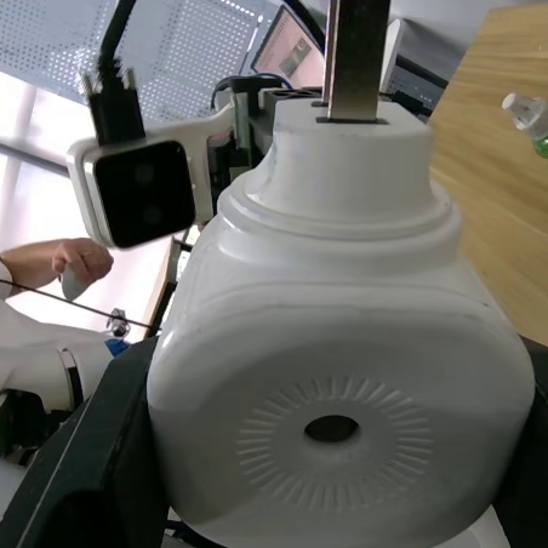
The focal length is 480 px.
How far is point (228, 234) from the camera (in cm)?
7.1
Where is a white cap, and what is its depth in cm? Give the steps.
Position in the image: (536, 115)
Edges: (527, 132), (534, 99)
Apparent size = sqrt((534 - 527)**2 + (132 - 99)**2) = 34 px
Real size ~ 2.5 cm
Distance from the camera = focal length * real size / apparent size = 480 * 2.5 / 34 = 35.3 cm
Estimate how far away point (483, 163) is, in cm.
50.4
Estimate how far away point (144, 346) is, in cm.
8.4
